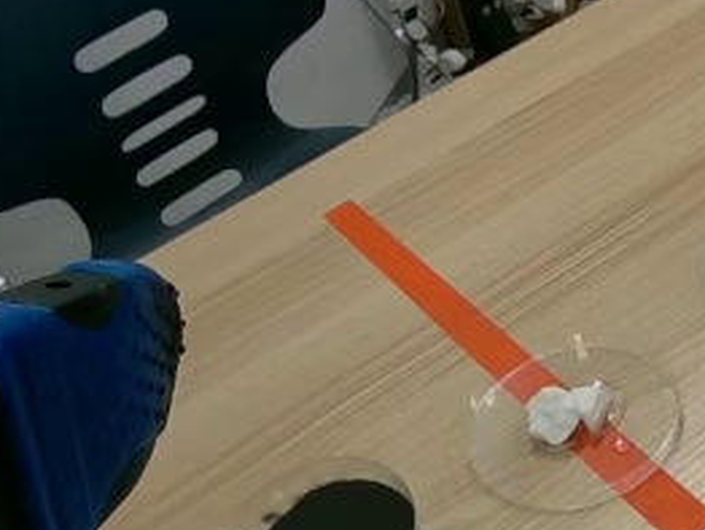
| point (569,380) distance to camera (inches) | 17.9 |
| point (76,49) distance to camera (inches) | 44.6 |
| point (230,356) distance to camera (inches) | 21.8 |
